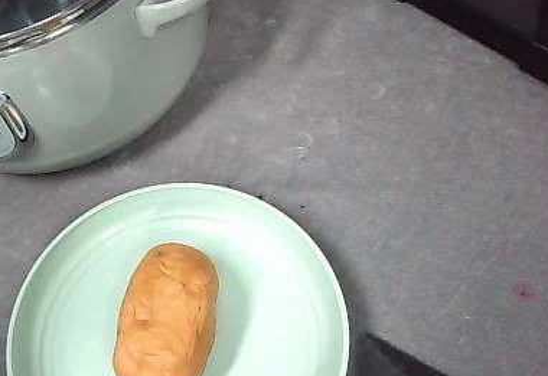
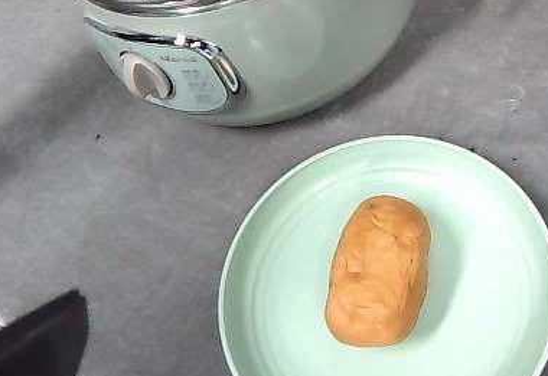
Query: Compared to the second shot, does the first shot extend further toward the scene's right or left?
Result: right
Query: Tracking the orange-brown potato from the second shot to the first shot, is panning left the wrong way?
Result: no
